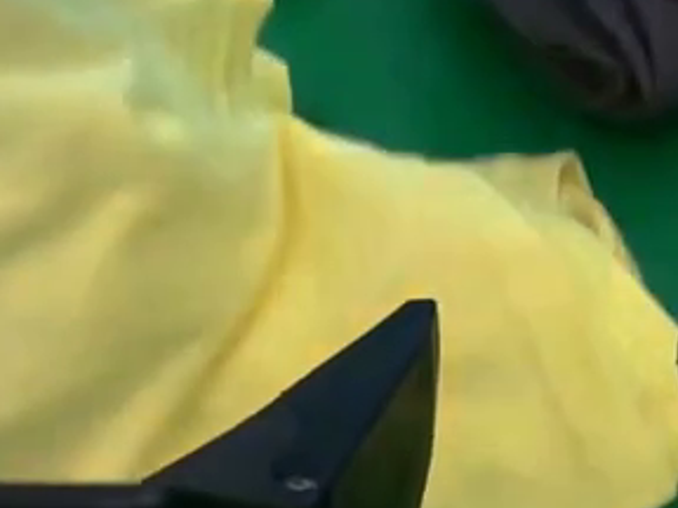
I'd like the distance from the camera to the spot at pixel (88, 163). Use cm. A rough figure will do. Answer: It's about 17 centimetres away.
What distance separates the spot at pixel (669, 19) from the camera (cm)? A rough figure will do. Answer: I'd estimate 23 centimetres.
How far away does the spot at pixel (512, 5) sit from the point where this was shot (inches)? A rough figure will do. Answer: Maybe 10 inches.
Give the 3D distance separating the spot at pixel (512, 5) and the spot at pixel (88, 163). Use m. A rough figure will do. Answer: Roughly 0.16 metres.
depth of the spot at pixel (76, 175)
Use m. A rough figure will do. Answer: It's about 0.17 metres away.
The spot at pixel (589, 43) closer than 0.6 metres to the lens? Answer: yes
